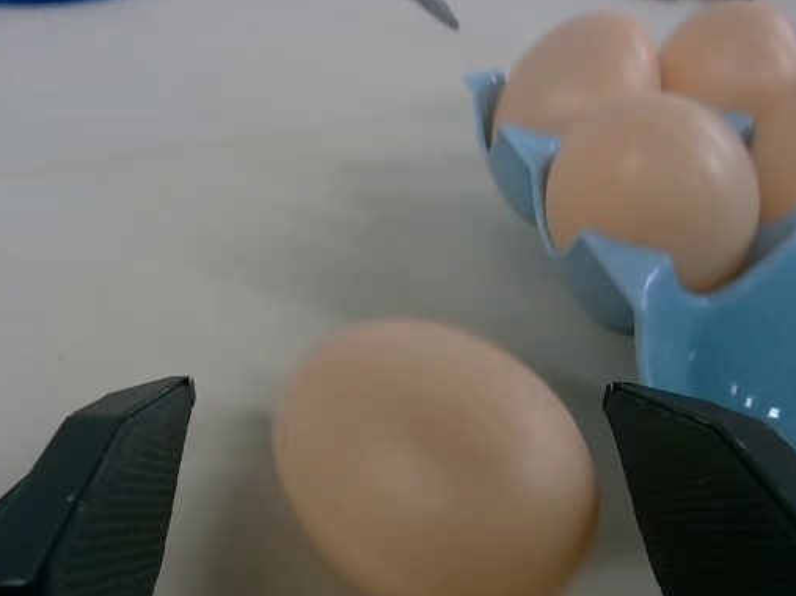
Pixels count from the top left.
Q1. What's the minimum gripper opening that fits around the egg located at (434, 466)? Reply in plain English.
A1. Measured across, the egg located at (434, 466) comes to 5.1 cm.

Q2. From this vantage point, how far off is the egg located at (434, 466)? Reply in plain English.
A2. The egg located at (434, 466) appears at a camera distance of 8.2 cm.

